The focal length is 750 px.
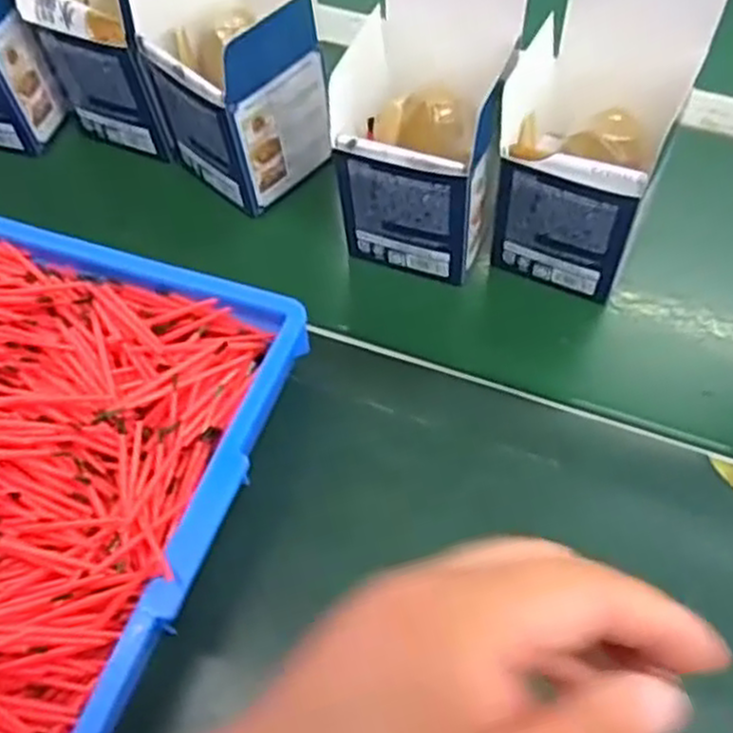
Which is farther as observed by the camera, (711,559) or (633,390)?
(633,390)

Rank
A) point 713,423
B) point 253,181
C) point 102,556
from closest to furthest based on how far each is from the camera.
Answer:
point 102,556, point 713,423, point 253,181

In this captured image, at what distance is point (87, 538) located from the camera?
390 mm

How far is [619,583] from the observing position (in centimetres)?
19.2

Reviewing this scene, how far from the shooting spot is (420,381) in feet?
1.495

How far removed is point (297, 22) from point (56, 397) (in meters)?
0.258

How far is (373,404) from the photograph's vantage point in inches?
17.76

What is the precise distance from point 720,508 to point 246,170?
357mm

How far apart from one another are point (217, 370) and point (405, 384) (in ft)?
0.362

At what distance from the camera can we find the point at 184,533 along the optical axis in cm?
36.3

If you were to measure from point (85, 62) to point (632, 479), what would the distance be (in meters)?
0.438

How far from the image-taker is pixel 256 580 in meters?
0.393

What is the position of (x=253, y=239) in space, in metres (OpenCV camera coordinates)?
(-0.106, -0.117, 0.746)

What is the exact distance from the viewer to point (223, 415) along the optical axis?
1.366 ft

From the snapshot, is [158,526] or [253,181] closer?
[158,526]

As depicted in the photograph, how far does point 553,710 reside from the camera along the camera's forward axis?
0.172m

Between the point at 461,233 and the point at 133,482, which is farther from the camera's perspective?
the point at 461,233

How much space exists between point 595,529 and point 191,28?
0.400 metres

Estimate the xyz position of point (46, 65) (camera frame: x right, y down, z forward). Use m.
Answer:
(-0.221, -0.206, 0.567)

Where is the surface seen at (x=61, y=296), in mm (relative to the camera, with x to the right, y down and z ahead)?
(-178, -38, 457)

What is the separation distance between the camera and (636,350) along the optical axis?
0.470m

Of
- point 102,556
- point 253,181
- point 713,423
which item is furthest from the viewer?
point 253,181
